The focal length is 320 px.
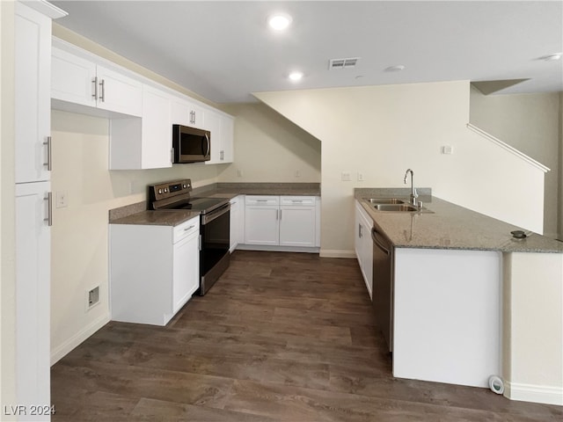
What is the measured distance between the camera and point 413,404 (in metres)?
1.78

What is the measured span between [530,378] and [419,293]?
737 mm

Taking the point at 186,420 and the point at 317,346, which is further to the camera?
the point at 317,346

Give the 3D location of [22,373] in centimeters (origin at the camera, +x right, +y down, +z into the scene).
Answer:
(-103, 65, 127)

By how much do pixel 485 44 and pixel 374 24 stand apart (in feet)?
3.74

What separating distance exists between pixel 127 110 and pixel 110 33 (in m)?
0.56

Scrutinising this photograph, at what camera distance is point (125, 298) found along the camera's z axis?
2715mm

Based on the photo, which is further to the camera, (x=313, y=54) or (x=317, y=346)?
(x=313, y=54)

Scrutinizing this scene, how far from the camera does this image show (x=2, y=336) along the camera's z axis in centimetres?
107

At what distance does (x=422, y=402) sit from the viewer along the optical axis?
5.91 feet

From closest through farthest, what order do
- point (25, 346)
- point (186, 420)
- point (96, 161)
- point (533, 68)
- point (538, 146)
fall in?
point (25, 346), point (186, 420), point (96, 161), point (533, 68), point (538, 146)

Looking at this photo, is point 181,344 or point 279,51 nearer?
point 181,344

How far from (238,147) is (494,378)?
15.0 feet

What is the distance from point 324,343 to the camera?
94.7 inches

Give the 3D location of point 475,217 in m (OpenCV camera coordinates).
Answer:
(1.63, 0.06, 2.67)

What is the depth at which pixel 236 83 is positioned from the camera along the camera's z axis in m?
3.90

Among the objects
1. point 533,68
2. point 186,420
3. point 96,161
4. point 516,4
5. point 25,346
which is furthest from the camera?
point 533,68

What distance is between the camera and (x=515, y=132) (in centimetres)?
500

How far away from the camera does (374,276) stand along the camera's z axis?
263 cm

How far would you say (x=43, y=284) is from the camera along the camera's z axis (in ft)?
4.43

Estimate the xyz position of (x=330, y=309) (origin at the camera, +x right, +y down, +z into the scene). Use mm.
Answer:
(455, 922, 2959)

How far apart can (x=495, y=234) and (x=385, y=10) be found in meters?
1.64

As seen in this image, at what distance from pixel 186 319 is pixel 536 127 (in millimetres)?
5721
